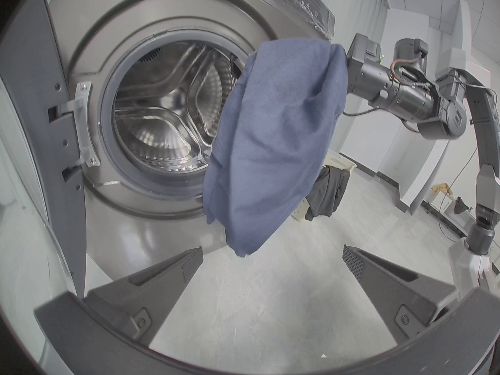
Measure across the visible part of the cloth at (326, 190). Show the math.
Real size ≈ 23.4 cm
Endpoints: (314, 216), (338, 168)
Size in pixels = √((338 − 314)² + (216 − 168)²) = 54 px
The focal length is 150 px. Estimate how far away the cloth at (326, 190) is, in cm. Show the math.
Distance = focal length × real size / size in pixels = 150 × 23.4 / 54 = 65.0 cm
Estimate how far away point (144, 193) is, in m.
0.23
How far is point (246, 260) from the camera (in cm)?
51.1
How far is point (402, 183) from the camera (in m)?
1.65
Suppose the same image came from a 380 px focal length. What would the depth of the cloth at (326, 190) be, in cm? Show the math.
Distance = focal length × real size / size in pixels = 380 × 23.4 / 54 = 164.7 cm
